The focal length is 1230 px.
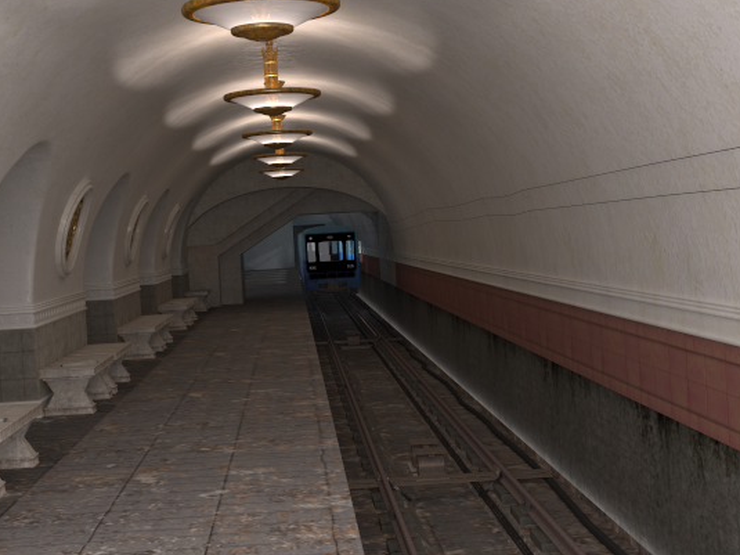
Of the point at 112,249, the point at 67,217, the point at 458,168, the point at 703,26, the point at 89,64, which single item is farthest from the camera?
the point at 112,249

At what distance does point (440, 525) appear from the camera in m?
12.3

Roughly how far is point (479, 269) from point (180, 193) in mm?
9868

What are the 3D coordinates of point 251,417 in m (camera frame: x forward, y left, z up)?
(12.43, 1.21, -1.41)

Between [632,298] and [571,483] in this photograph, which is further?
[571,483]

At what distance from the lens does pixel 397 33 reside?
1206 centimetres

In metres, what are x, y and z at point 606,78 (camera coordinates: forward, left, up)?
(8.62, -1.65, 1.39)

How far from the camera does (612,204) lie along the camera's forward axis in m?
10.2

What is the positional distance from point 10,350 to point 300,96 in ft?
13.8

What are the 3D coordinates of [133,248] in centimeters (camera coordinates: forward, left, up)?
(2107, 410, 50)

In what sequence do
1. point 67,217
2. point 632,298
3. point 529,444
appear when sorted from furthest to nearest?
point 529,444
point 67,217
point 632,298

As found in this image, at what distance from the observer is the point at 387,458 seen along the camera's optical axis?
15497 millimetres

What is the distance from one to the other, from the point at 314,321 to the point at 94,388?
25493 mm

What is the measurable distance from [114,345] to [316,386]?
3.09m

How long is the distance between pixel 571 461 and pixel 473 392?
23.1 feet

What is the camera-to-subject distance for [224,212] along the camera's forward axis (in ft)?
107

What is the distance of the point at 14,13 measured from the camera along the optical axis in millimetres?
8097

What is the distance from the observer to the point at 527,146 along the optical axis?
12223 millimetres

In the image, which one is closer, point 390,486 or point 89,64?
point 89,64

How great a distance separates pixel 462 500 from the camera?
13.4 meters

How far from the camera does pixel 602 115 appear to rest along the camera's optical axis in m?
9.28

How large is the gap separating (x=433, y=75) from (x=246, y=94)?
2.22 m

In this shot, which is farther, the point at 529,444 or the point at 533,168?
the point at 529,444
